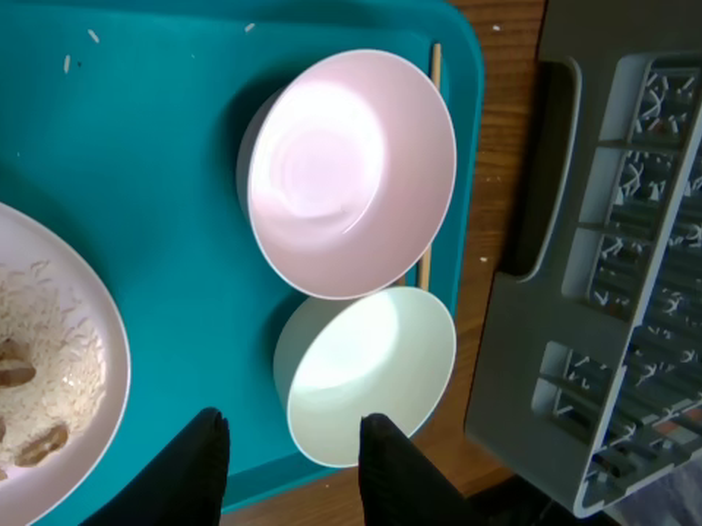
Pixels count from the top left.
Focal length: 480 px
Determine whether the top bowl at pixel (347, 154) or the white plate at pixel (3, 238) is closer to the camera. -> The white plate.
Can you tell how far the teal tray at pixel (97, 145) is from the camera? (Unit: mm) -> ~215 mm.
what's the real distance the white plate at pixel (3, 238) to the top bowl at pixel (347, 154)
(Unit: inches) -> ~6.9 in.
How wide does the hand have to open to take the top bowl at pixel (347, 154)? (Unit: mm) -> ~114 mm.
